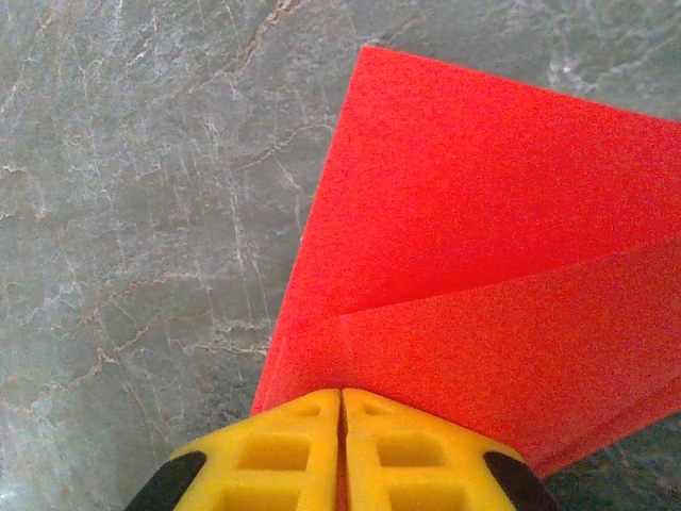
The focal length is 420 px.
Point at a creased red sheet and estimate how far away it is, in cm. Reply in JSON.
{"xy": [485, 279], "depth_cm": 7.2}
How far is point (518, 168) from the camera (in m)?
0.07
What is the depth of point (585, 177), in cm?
6.3
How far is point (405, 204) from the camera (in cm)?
7.8
